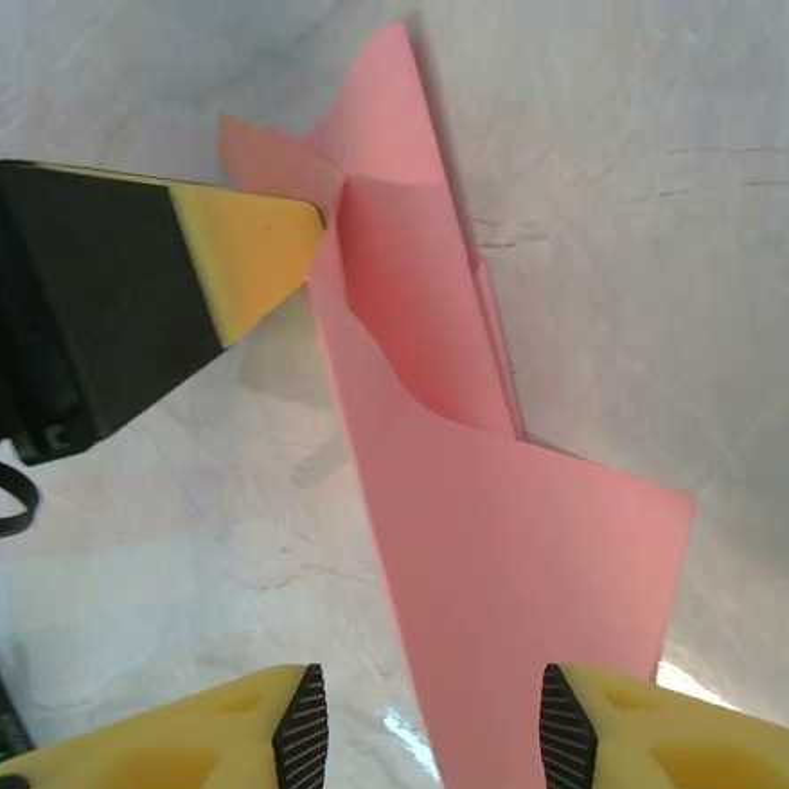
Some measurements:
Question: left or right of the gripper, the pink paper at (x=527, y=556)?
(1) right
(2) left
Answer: 1

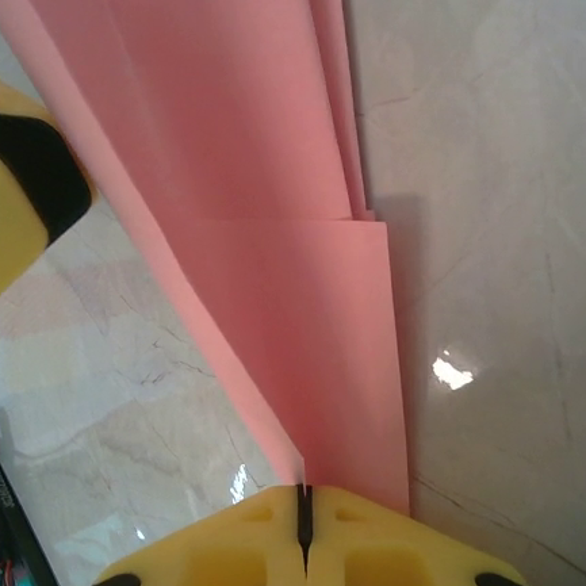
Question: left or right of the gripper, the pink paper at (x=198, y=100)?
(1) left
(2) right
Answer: 1

